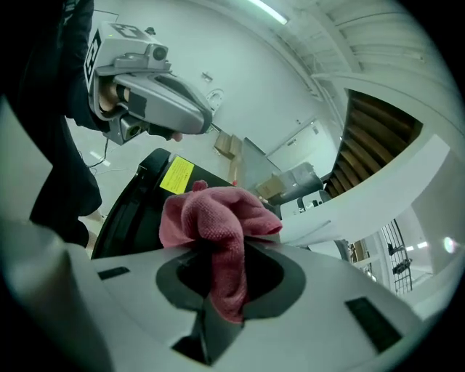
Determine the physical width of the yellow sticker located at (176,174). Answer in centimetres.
4.6 centimetres

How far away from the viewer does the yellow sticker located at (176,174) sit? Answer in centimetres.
It's roughly 19.8 centimetres from the lens.

